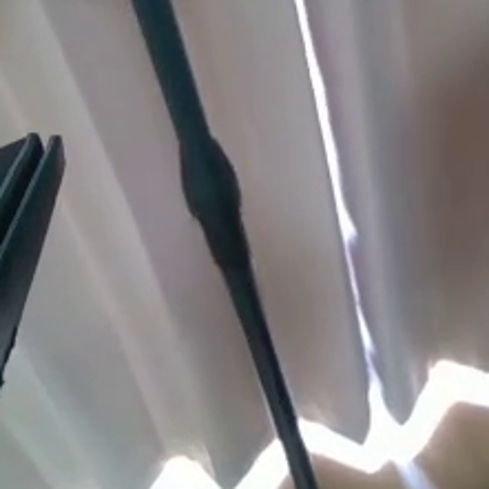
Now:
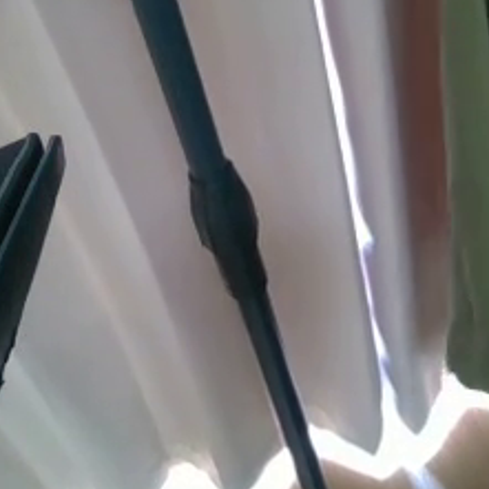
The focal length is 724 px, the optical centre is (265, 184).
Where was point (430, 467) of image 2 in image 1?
[417, 461]
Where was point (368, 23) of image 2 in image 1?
[348, 29]
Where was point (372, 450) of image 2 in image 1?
[361, 442]
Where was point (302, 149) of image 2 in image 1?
[288, 146]
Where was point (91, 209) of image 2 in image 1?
[93, 202]
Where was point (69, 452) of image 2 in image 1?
[70, 441]
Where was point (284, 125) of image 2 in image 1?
[272, 123]
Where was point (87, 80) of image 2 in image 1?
[90, 81]
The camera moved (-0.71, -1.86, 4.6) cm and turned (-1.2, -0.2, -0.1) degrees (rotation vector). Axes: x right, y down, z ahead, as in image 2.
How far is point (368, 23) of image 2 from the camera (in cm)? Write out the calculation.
Same point in image 1: (348, 29)
Lens distortion: small
With the camera's turn undone = (348, 29) rotated by (1.2, 0.2, 0.1) degrees = (351, 13)
Parallax in x = 351 − 368 = -17 px
Pixels from centre = 351 − 265 = 86 px
Depth = (focal length × move right − pixels from centre × move ahead) / parallax = (724 × (-0.71) − 86 × 4.6) / (-17) = (-514.04 − 395.6) / (-17) = -909.64 / (-17) = 53.5 cm
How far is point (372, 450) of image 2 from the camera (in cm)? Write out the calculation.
Same point in image 1: (361, 442)
Lens distortion: small
With the camera's turn undone = (361, 442) rotated by (1.2, 0.2, 0.1) degrees = (362, 425)
Parallax in y = 425 − 450 = -25 px
Pixels from centre = 425 − 184 = 241 px
Depth = (focal length × move down − pixels from centre × move ahead) / parallax = (724 × (-1.86) − 241 × 4.6) / (-25) = (-1346.64 − 1108.6) / (-25) = -2455.24 / (-25) = 98.2 cm
